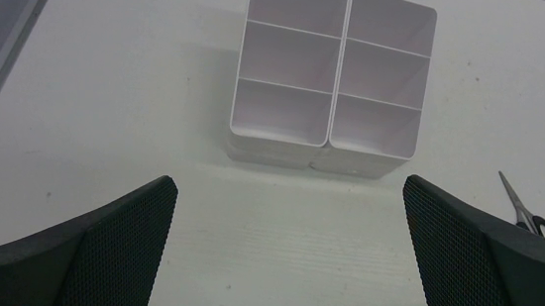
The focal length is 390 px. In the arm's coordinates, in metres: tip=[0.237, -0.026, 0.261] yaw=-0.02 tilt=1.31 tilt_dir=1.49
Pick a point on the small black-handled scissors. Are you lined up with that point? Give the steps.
Small black-handled scissors: pixel (531, 222)
Where the gripper would land if lowered straight down: (236, 281)
Gap right in the image ≈ 0.356 m
Gap up in the image ≈ 0.074 m
Image right, in the arm's axes = (cos(yaw), sin(yaw)) = (cos(-0.02), sin(-0.02)) = (1.000, -0.020)
Image up, in the arm's axes = (-sin(yaw), cos(yaw)) = (0.020, 1.000)
Move = gap right × image right + gap up × image up = 0.356 × (1.000, -0.020) + 0.074 × (0.020, 1.000) = (0.357, 0.067) m
Goal = tip + move = (0.237, -0.026) + (0.357, 0.067) = (0.594, 0.041) m
Length of the move = √(0.357² + 0.067²) = 0.363 m
Lined up (within 0.02 m)? 0.363 ≥ 0.02, so no
